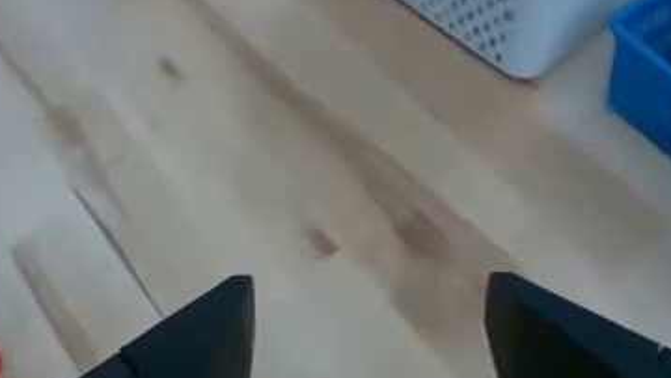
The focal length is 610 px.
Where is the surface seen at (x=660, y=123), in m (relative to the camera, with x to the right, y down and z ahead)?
(0.160, -0.032, 0.300)

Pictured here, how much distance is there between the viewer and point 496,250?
0.963ft

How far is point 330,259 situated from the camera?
29.6cm

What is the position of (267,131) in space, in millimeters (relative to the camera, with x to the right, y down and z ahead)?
(-37, -31, 333)

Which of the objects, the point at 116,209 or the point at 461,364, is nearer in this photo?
the point at 461,364

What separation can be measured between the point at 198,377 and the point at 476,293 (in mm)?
229

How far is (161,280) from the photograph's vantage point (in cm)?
29.4

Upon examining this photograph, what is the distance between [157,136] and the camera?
0.335m

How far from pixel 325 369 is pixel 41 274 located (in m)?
0.149

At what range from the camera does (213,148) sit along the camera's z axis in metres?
0.330

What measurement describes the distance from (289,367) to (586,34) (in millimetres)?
235

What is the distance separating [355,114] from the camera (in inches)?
13.23

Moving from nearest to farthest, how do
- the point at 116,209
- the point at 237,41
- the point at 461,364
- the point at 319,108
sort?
the point at 461,364, the point at 116,209, the point at 319,108, the point at 237,41

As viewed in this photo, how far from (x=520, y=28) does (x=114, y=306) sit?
239 mm

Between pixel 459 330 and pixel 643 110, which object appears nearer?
pixel 459 330

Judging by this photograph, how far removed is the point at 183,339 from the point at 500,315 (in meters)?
0.052

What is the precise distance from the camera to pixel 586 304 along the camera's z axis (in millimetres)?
279

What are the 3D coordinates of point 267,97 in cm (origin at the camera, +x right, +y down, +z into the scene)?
(-3.8, -5.1, 34.4)

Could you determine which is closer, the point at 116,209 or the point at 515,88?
the point at 116,209

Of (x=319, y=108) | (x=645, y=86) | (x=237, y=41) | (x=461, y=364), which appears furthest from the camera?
(x=237, y=41)

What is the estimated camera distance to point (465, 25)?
1.097ft

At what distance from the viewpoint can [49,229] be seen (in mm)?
310

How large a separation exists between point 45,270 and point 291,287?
12.4 cm
